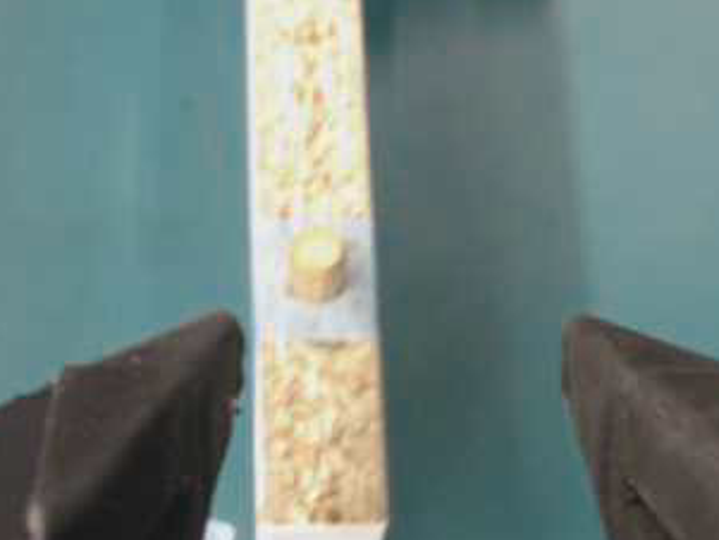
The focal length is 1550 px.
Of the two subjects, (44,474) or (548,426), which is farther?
(548,426)

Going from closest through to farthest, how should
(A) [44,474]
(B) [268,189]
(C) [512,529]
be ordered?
(A) [44,474]
(B) [268,189]
(C) [512,529]

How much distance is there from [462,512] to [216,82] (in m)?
0.086

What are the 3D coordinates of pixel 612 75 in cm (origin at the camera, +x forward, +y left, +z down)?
(27.4, -4.4, -3.4)

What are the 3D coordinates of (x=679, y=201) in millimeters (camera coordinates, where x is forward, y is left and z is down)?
(262, -54, -11)

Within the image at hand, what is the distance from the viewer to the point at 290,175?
19.9cm

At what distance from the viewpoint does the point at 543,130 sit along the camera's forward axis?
26.7cm

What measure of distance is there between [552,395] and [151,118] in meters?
0.081

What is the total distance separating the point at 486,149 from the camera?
264mm

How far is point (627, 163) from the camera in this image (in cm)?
26.5

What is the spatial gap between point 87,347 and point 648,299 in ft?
0.296

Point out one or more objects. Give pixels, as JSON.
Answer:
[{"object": "rod", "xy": [316, 268]}]

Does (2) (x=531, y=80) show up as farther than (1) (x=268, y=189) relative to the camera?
Yes

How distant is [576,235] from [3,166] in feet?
0.312

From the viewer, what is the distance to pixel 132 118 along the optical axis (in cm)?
26.1

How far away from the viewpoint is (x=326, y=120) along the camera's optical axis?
202 millimetres

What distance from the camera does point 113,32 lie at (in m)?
0.269

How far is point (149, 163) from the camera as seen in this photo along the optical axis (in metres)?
0.257
